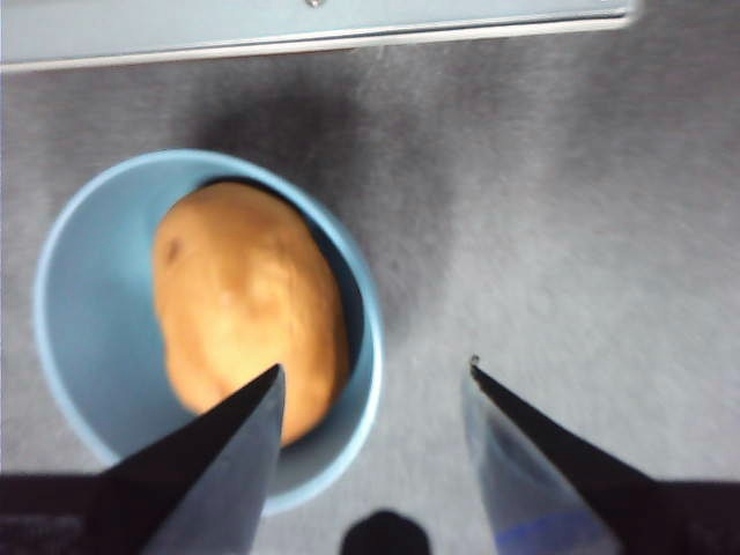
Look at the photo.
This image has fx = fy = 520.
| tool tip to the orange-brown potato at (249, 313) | 52 mm |
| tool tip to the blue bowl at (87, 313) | 119 mm |
